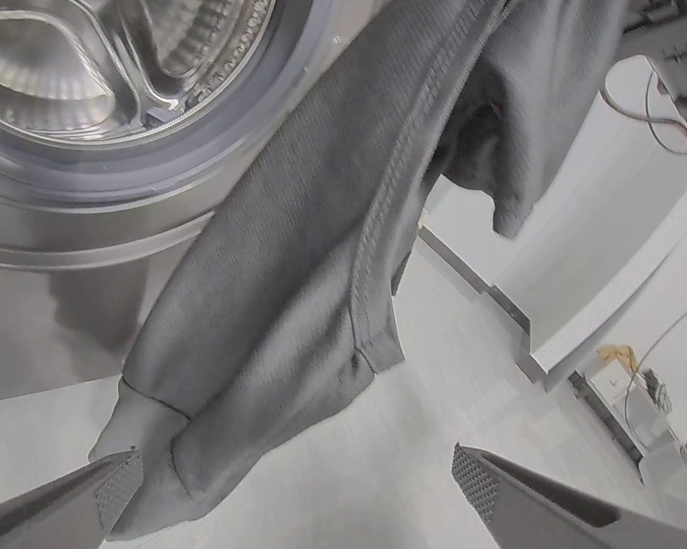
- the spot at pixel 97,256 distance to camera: 25.9 cm
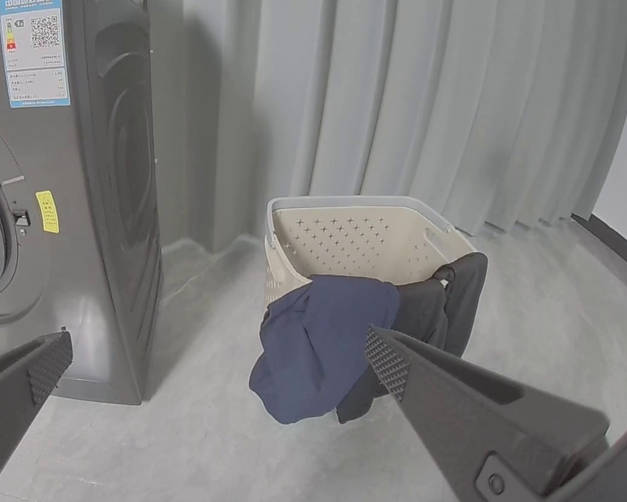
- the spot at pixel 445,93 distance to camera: 98.4 cm
